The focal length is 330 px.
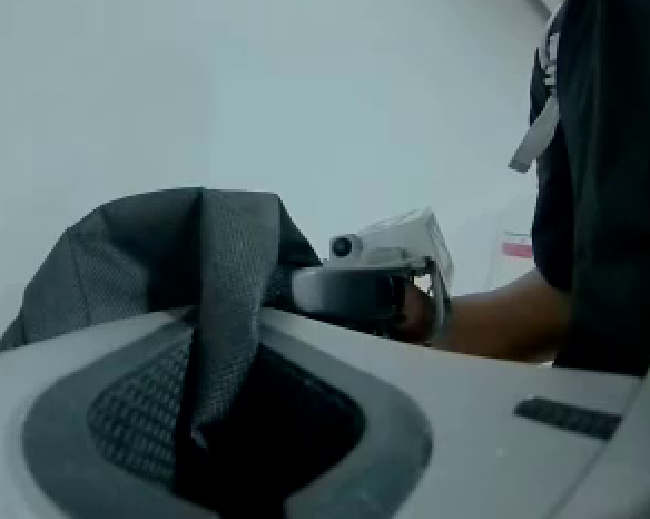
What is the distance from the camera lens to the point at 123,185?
63.3 centimetres

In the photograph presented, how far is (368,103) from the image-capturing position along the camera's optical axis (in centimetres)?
102.2

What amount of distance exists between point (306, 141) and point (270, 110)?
139 millimetres

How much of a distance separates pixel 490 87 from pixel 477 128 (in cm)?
26.9

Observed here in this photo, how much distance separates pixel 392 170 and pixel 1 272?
115.0 cm

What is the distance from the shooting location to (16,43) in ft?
1.315

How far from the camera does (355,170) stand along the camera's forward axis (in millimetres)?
1032

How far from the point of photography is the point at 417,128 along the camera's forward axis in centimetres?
118.7

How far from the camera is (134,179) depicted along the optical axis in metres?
0.645

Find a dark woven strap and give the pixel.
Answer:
(230, 255)

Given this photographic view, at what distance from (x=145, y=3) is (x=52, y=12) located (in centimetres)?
23.0

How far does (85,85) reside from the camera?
20.60 inches

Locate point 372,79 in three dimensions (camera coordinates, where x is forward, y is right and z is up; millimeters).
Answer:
(1019, 185, 569)

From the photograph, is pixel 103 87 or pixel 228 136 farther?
pixel 228 136

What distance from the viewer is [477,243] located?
155.9cm

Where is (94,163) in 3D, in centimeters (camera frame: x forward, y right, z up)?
(58.2, -48.5, 18.2)

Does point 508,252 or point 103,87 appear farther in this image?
point 508,252

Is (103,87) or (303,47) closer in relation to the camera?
(103,87)
